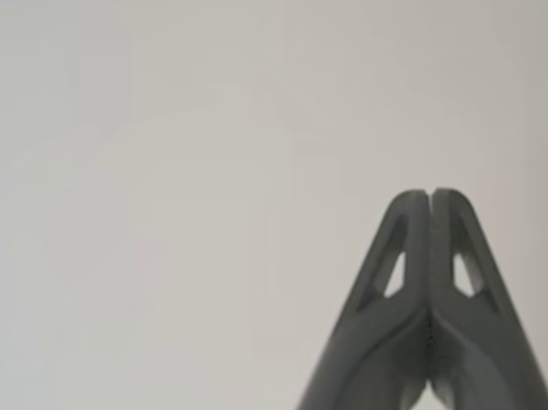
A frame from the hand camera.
(1) Checking: how far is pixel (117, 95) from my camera right now? Roughly is fine.
Solution: 64 centimetres.
(2) Compute the depth of pixel (22, 259) in camera coordinates. Roughly is fine.
Solution: 75 centimetres.
(3) Does pixel (405, 88) fall at a range of less than 38 centimetres from the camera? (yes/no)
Solution: No.
(4) Which is farther away in this picture, pixel (25, 352) or pixel (45, 63)?
Solution: Pixel (25, 352).
